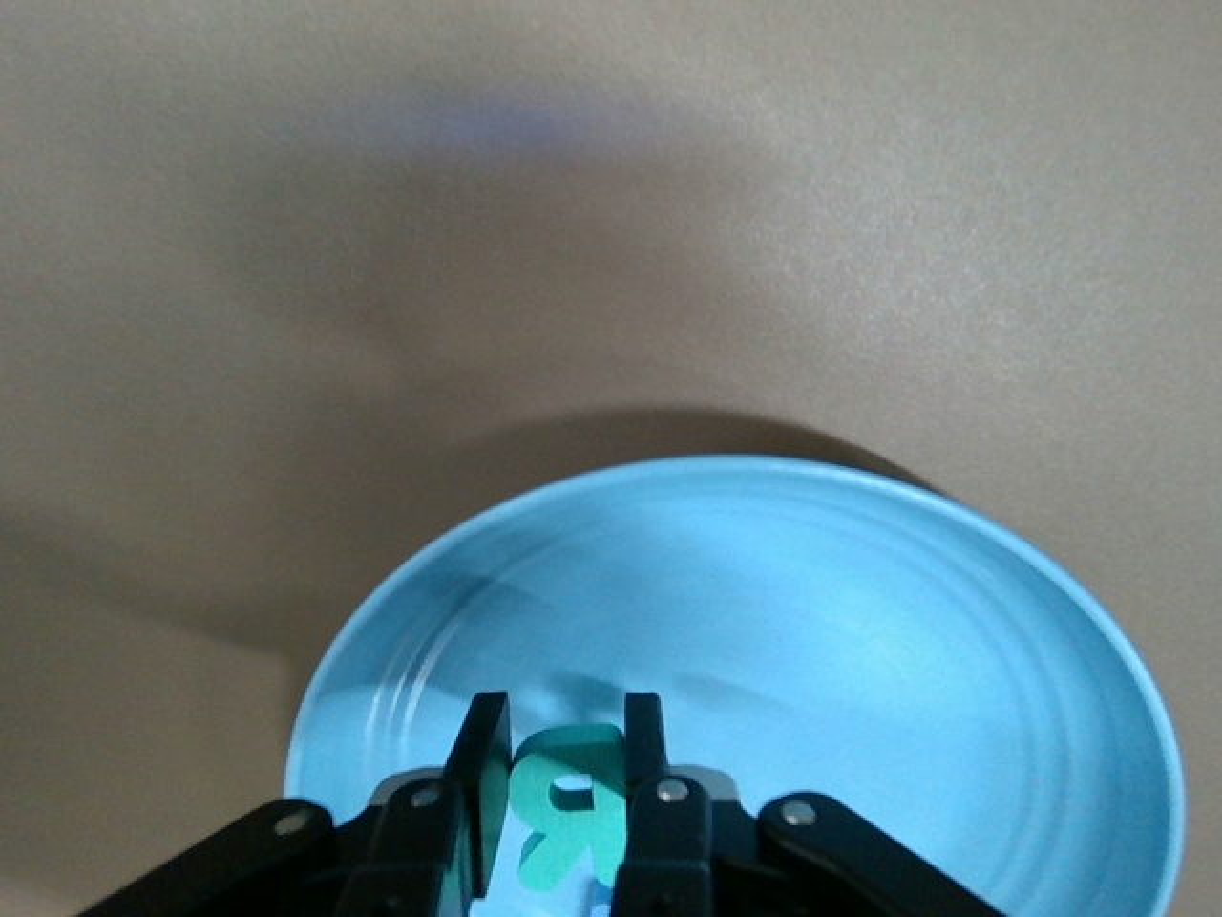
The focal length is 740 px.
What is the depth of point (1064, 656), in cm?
15.6
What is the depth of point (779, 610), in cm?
16.6
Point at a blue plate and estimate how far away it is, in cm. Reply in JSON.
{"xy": [842, 635], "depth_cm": 16.7}
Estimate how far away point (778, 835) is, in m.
0.105
